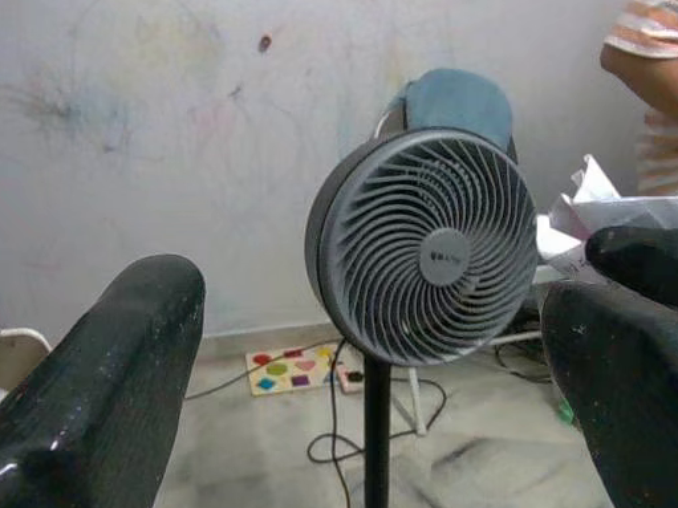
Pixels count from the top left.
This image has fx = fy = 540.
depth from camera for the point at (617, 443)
7.8 cm
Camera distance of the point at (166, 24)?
118.8 cm
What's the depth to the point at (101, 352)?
6.5 cm
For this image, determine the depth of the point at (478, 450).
116.8 cm
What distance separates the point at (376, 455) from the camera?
77.0 cm
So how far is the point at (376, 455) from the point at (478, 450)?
49.0 cm
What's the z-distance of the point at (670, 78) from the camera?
85.1 cm
